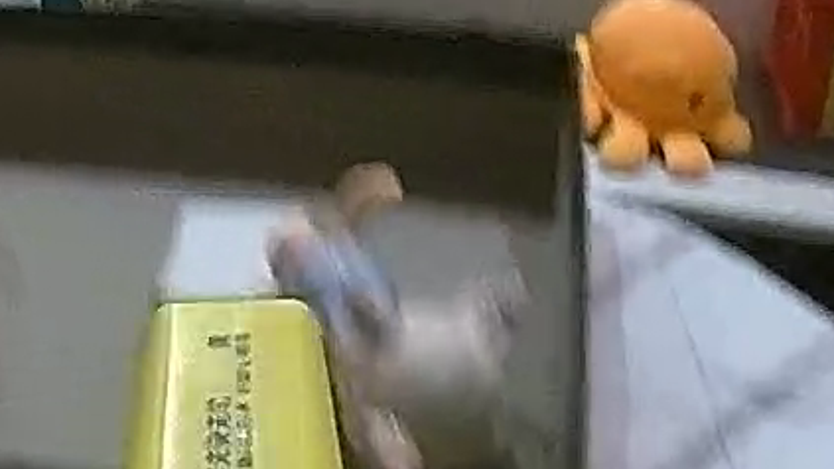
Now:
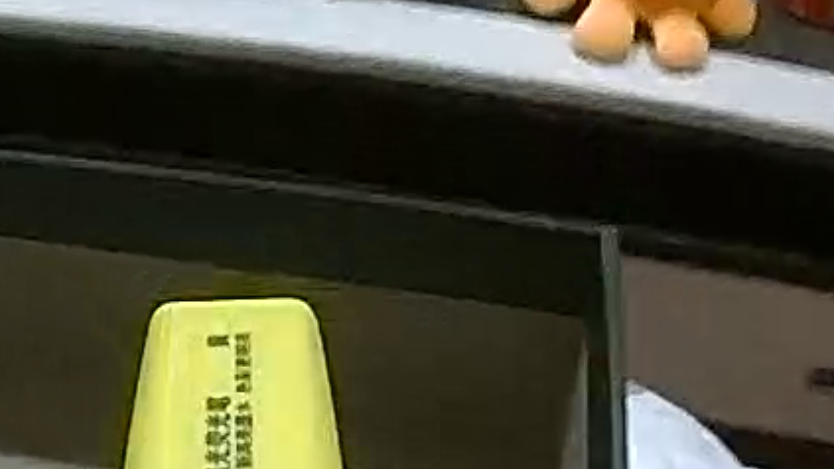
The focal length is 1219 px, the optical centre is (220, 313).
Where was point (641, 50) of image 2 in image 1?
[654, 163]
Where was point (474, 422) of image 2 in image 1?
[516, 163]
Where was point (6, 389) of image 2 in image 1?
[253, 161]
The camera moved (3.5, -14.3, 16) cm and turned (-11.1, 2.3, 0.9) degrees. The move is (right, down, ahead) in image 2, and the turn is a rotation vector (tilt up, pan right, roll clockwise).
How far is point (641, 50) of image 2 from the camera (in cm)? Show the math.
Same point in image 1: (654, 163)
Lens distortion: too large to triangulate
Estimated depth: about 84.9 cm
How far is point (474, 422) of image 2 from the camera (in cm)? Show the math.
Same point in image 1: (516, 163)
Lens distortion: small
With the camera's turn undone = (516, 163) rotated by (11.1, -2.3, -0.9) degrees = (472, -88)
Parallax in y = -88 - 422 = -510 px
Pixels from centre = -88 - 313 = -401 px
Depth = (focal length * move down - pixels from centre * move ahead) / parallax = (1219 * (-14.3) - (-401) * 16) / (-510) = (-17431.7 - (-6416)) / (-510) = -11015.7 / (-510) = 21.6 cm
